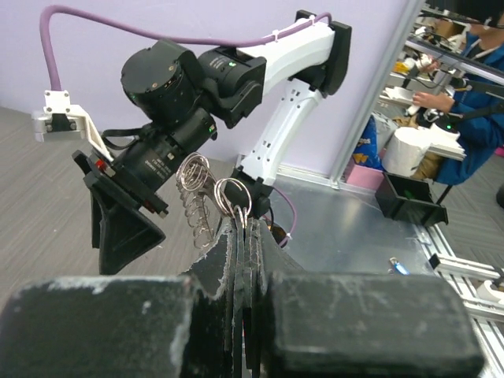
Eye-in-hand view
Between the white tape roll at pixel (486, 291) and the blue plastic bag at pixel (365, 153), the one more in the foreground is the white tape roll.
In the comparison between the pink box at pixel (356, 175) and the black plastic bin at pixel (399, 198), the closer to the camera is the black plastic bin.
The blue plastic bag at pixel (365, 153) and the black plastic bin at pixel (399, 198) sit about 6.2in from each other.
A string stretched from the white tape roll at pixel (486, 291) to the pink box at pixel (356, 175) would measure 16.2in.
